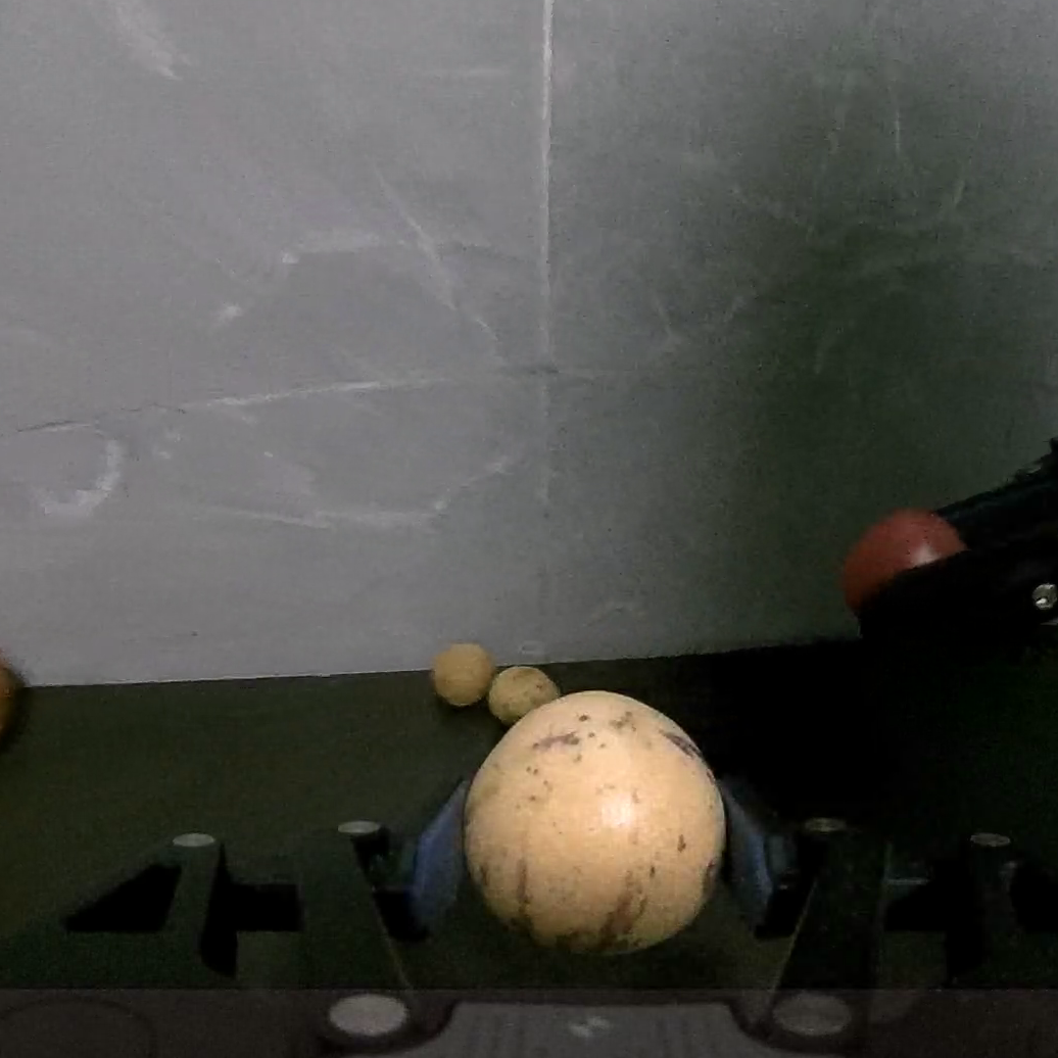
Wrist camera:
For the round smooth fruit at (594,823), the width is 4.5 cm.
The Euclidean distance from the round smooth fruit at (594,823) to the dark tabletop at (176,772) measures 25.1 cm.
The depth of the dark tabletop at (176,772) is 28.7 cm.
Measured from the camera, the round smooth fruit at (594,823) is 11.7 cm away.
